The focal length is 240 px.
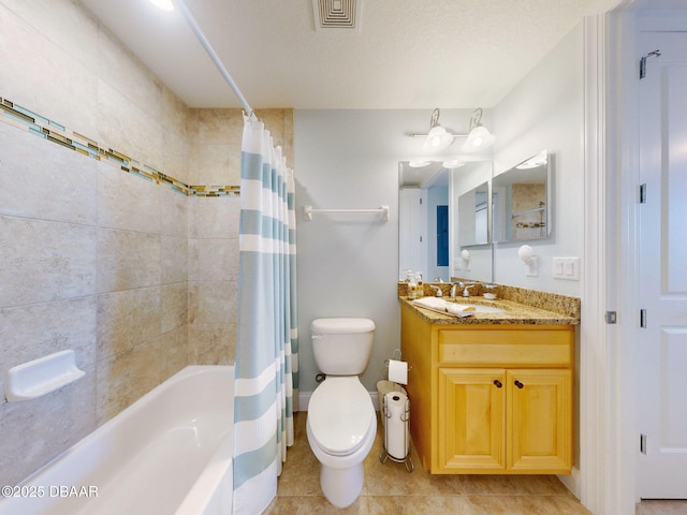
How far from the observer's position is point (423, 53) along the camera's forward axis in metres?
1.33

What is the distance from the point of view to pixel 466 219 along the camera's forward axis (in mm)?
1860

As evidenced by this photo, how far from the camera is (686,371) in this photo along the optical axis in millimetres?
1104

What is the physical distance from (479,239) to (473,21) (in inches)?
50.0

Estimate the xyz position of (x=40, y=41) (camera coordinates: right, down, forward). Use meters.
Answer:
(-1.15, -0.82, 0.91)

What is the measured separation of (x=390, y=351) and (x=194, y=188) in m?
1.93

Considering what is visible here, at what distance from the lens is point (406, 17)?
115cm

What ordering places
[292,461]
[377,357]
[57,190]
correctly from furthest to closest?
1. [377,357]
2. [292,461]
3. [57,190]

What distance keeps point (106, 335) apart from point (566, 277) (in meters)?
2.29

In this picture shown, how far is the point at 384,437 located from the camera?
1415mm

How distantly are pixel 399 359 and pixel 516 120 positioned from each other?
1856 millimetres

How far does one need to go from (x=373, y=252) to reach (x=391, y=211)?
35cm

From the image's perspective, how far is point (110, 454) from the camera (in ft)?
3.72

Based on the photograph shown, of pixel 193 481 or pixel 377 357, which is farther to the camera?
pixel 377 357

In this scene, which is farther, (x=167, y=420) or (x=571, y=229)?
(x=167, y=420)

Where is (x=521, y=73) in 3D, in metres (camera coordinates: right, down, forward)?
(1.11, -1.15, 1.50)

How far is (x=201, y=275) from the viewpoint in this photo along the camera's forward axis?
5.96 ft

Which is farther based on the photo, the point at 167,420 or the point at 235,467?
the point at 167,420

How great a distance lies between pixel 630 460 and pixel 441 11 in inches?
85.5

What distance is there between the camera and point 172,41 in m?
1.28

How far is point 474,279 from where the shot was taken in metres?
1.83

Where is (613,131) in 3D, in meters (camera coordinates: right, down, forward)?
(1.19, -0.56, 1.06)

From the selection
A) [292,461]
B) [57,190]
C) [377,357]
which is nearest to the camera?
[57,190]
